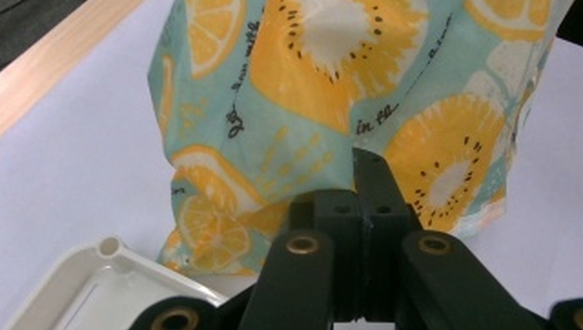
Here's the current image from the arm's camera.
Say the depth of the point at (460,303).
Approximately 0.057 m
How far from the camera would you say the point at (483,143) is?
Approximately 0.130 m
The point at (460,303) from the point at (432,86), distance?
Approximately 0.074 m
Please determine how far apart the point at (84,84) and the point at (341,62) are.
Approximately 0.353 m
If I'm looking through this camera, how far away is the point at (15,177)?
Approximately 0.327 m
I want to know how far the point at (432,86) is from the camera.
Approximately 0.115 m
